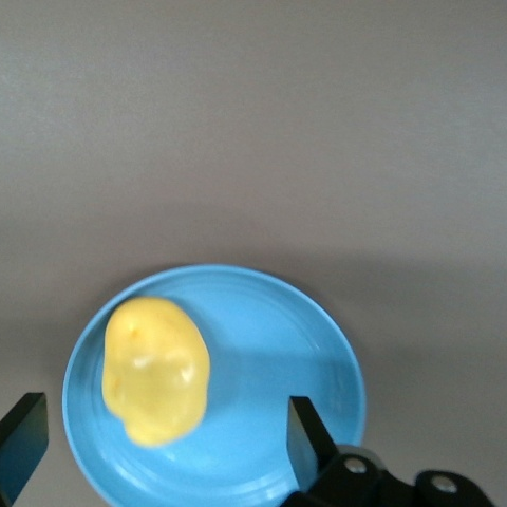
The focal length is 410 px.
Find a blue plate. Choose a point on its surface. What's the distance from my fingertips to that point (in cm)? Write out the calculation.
Where the fingertips would meet: at (171, 403), depth ≈ 16.4 cm
Blue plate: at (276, 348), depth ≈ 27.9 cm
Ahead = object depth - fingertip depth = 27.9 - 16.4 = 11.5 cm
Right of the fingertips ≈ 6.4 cm
Down from the fingertips ≈ 0.4 cm
Total distance = sqrt(ahead^2 + right^2 + down^2) = sqrt(11.5^2 + 6.4^2 + 0.4^2) = 13.2 cm
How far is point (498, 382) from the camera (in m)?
0.285
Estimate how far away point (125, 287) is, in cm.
27.9
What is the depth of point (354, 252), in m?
0.271
